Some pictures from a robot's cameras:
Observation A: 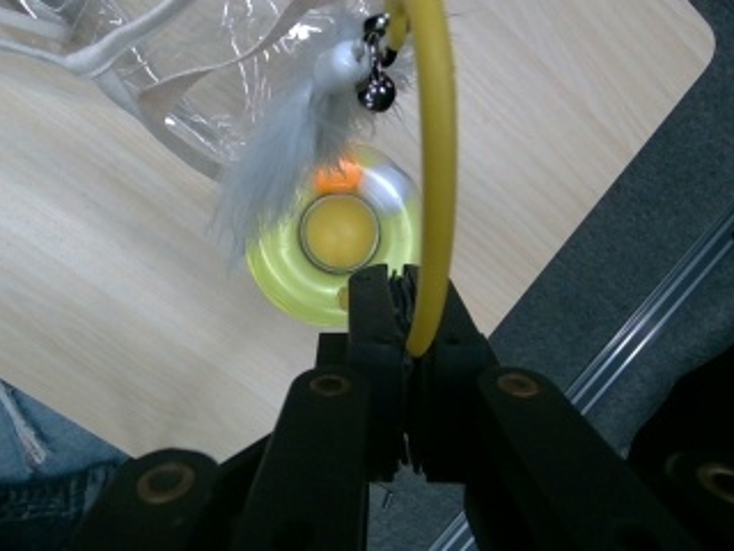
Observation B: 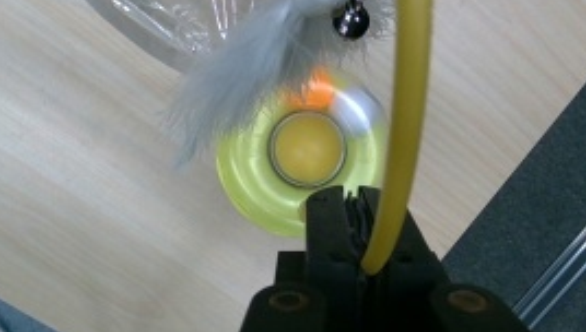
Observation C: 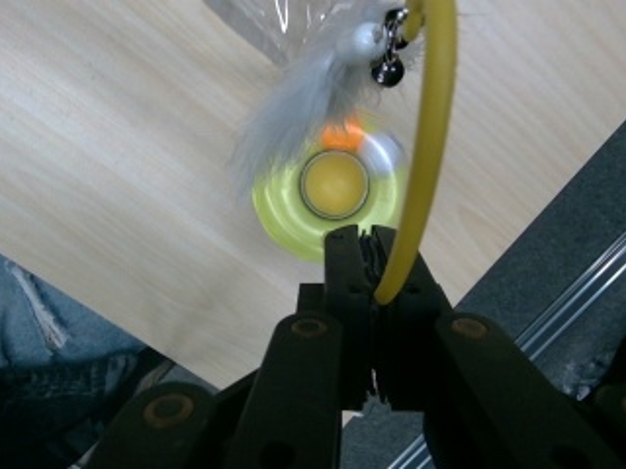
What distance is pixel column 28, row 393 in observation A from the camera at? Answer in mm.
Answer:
395
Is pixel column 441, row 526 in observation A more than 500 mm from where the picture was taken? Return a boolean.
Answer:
True
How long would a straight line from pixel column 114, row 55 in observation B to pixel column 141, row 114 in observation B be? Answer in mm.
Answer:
46
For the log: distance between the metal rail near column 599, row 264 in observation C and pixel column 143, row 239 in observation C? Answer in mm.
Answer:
1106
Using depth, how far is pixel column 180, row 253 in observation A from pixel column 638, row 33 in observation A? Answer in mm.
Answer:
424
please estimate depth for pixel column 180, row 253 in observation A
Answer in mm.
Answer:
395
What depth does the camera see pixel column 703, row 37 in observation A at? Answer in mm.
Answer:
435
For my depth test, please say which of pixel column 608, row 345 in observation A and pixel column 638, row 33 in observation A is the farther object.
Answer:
pixel column 608, row 345 in observation A
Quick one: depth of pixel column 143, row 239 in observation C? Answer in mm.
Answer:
338
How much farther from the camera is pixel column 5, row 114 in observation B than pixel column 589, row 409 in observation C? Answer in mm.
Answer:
304
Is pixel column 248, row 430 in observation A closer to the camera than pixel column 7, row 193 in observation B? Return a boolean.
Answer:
False
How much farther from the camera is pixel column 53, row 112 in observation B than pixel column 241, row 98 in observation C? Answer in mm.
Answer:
50
